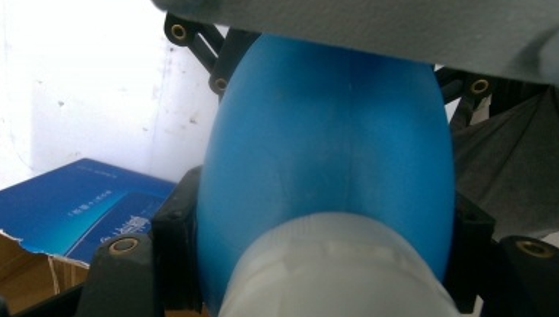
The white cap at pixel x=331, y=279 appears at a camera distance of 1.9 inches.
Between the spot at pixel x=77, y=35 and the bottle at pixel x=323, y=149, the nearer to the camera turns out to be the bottle at pixel x=323, y=149.
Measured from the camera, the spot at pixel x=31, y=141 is 14.9 inches away.
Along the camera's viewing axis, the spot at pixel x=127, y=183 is 13.5 inches out.
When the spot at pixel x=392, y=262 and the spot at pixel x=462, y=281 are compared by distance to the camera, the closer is the spot at pixel x=392, y=262.
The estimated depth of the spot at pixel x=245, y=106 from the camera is 2.8 inches.
